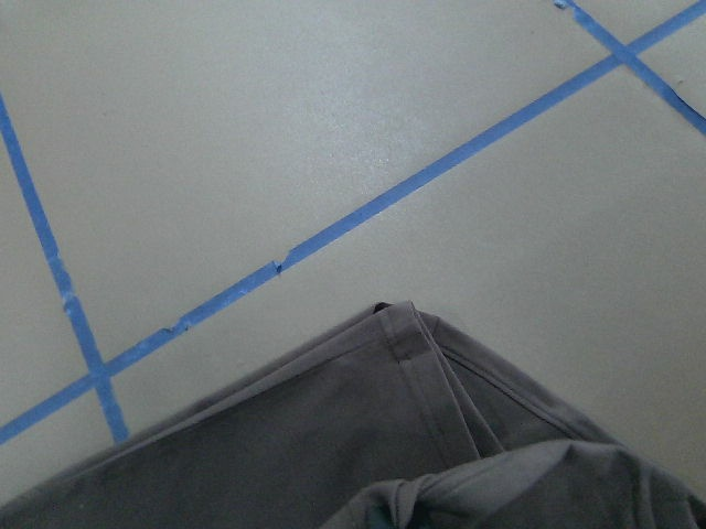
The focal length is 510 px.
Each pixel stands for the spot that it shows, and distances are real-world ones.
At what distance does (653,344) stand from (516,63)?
0.203 metres

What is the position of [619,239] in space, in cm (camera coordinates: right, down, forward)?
(15.3, -1.3, 29.5)

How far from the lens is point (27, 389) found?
0.313 meters

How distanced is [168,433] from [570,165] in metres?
0.288

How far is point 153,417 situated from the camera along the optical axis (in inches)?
11.62

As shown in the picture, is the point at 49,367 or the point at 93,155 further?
the point at 93,155

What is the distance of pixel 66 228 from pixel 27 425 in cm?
13.2

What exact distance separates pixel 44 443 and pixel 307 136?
0.251 m

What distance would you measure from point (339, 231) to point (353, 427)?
11.8 centimetres

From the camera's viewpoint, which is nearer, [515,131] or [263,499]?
[263,499]

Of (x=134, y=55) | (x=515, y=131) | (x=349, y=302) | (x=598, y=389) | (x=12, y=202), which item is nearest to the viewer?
(x=598, y=389)

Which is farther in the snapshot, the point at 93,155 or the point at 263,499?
the point at 93,155

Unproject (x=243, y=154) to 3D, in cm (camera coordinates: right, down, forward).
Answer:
(-7.8, -7.6, 35.6)

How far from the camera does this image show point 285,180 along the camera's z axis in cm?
34.3

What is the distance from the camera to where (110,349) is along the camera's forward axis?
0.315 meters

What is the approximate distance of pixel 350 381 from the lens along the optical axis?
28.4cm

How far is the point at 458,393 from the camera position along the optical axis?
27.4 cm

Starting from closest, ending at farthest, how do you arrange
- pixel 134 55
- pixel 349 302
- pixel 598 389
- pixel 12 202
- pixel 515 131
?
pixel 598 389 < pixel 349 302 < pixel 515 131 < pixel 12 202 < pixel 134 55

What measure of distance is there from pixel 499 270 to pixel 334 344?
0.344 feet

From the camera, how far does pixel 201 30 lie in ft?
1.336

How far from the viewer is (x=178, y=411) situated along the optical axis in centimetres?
29.4

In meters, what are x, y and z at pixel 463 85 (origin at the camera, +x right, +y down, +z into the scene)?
(0.075, -0.122, 0.351)

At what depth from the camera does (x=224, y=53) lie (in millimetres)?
395
